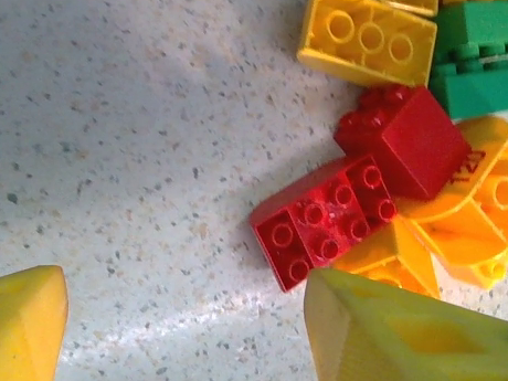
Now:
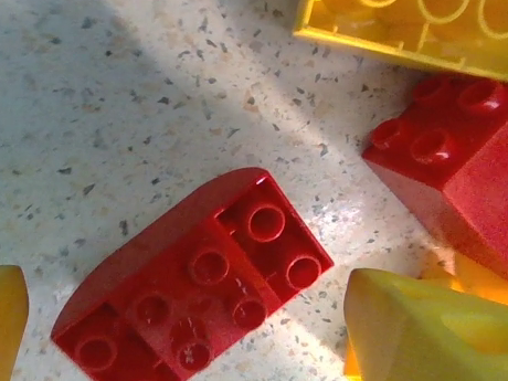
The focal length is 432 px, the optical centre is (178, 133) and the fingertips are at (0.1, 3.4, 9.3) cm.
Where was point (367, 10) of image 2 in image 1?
[335, 44]
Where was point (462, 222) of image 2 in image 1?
[391, 154]
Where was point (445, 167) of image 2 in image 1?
[380, 127]
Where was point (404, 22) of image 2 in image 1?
[351, 54]
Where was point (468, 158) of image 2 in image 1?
[391, 120]
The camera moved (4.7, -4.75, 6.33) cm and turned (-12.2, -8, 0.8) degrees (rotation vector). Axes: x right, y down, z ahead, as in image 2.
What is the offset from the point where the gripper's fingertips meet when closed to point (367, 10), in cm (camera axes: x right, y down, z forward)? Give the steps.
In image 1: (335, 44)
Lens distortion: small
Corrected for the turn = (335, 44) rotated by (12.2, 8, -0.8) degrees = (421, -71)
Shift in y = -71 - 10 = -81 px
Pixels from centre = -71 - 133 = -204 px
Depth = (focal length * move down - pixels from centre * move ahead) / shift = (432 * (-4.75) - (-204) * 6.33) / (-81) = (-2052 - (-1291.32)) / (-81) = -760.68 / (-81) = 9.4 cm
Right of the camera = (x - centre x) * depth / focal length = (367 - 178) * 9.4 / 432 = 4.1 cm
Down from the camera = (y - centre y) * depth / focal length = (10 - 133) * 9.4 / 432 = -2.7 cm
From the fingertips = (right, down, depth) - fingertips = (4.1, -2.7, 9.4) - (0.1, 3.4, 9.3) = (4.0, -6.1, 0.1) cm
Between the fingers? no
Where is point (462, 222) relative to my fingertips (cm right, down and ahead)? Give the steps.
In image 1: (391, 154)
Lens distortion: small
Corrected for the turn = (391, 154) rotated by (12.2, 8, -0.8) degrees = (476, 55)
Shift in y = 55 - 222 = -167 px
Pixels from centre = 55 - 133 = -78 px
Depth = (focal length * move down - pixels from centre * move ahead) / shift = (432 * (-4.75) - (-78) * 6.33) / (-167) = (-2052 - (-493.74)) / (-167) = -1558.26 / (-167) = 9.3 cm
Right of the camera = (x - centre x) * depth / focal length = (462 - 178) * 9.3 / 432 = 6.1 cm
Down from the camera = (y - centre y) * depth / focal length = (222 - 133) * 9.3 / 432 = 1.9 cm
From the fingertips = (right, down, depth) - fingertips = (6.1, 1.9, 9.3) - (0.1, 3.4, 9.3) = (6.0, -1.5, 0.0) cm
Between the fingers? no
